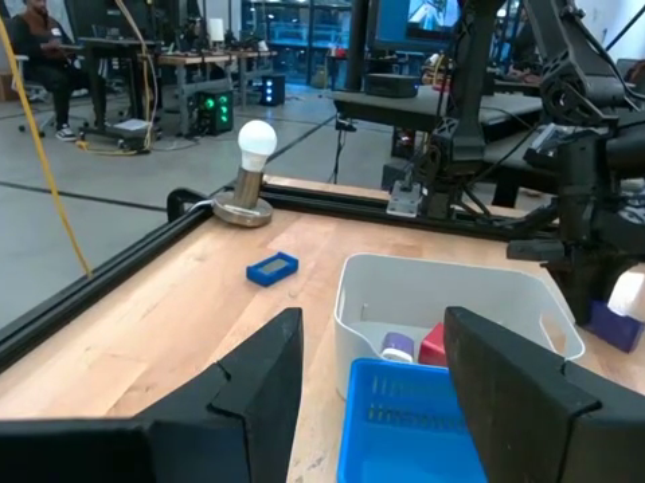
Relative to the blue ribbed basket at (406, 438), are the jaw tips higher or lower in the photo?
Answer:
higher
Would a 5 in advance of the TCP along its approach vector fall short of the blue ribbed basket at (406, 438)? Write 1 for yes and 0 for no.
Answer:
1
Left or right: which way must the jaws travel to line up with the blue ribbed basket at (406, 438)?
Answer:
right
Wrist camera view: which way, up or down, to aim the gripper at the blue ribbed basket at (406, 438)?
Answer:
down
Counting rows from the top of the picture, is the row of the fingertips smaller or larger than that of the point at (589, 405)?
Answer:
smaller
